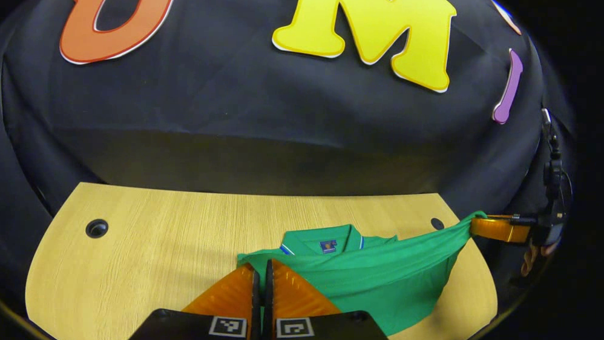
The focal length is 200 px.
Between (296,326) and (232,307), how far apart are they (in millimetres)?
37

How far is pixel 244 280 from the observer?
0.343 ft

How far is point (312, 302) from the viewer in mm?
85

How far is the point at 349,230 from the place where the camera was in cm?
37.1

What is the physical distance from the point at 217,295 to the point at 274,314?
3.7 centimetres

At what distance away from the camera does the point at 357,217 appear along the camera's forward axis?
41.0 centimetres

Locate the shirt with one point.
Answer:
(374,274)

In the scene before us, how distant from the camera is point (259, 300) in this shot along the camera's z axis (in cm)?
8.4

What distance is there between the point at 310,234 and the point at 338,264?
9.0cm

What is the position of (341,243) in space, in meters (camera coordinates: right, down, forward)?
(0.079, 0.157, 0.339)

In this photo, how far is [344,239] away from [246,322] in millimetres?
318

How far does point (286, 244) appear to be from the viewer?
1.060ft

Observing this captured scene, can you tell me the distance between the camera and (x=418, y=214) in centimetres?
48.9

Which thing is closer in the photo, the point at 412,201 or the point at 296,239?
the point at 296,239

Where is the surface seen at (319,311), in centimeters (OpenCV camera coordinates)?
(1.3, 8.3, 7.6)

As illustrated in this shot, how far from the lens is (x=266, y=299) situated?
8.6 centimetres

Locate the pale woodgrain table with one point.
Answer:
(161, 243)
